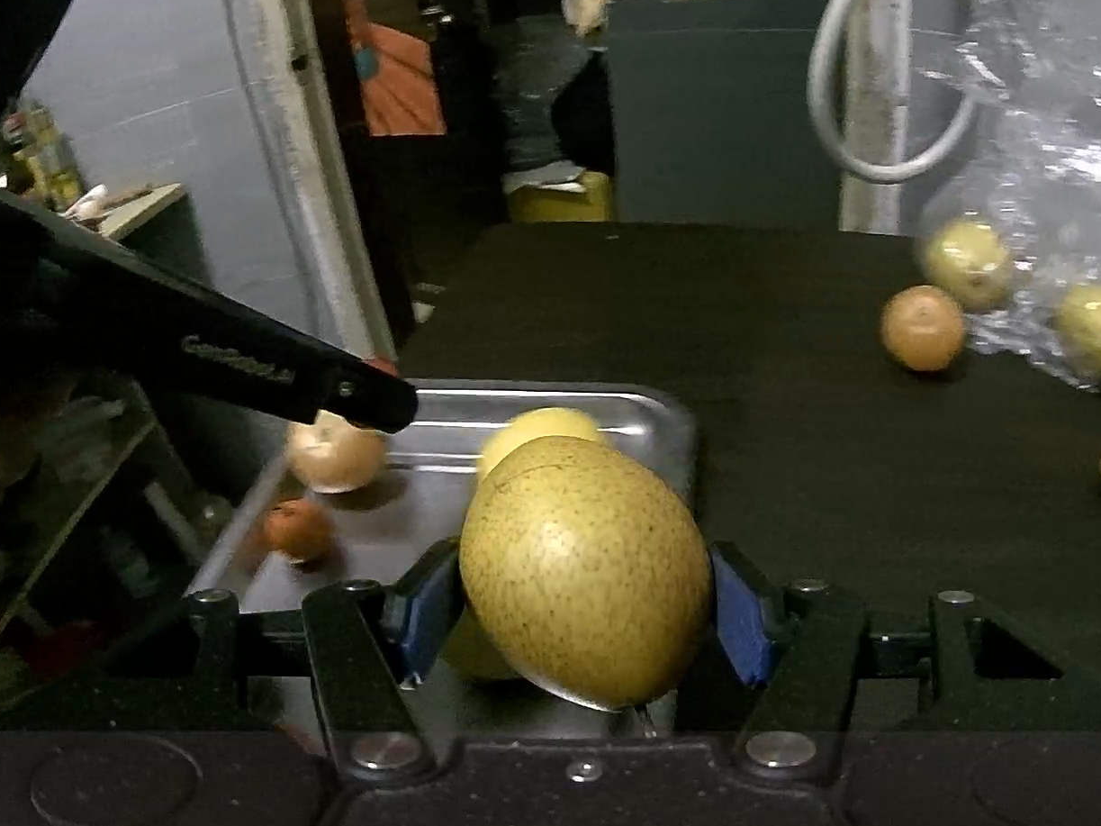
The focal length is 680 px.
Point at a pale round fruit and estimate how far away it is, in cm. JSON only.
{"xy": [335, 454], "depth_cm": 29.2}
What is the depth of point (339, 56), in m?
0.828
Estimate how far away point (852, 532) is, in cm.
26.7
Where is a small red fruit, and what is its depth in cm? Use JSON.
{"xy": [296, 531], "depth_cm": 27.1}
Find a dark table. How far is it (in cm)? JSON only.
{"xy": [803, 494], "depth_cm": 28.8}
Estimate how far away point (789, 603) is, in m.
0.101
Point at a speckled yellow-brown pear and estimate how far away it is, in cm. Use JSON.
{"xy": [584, 576], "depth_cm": 11.7}
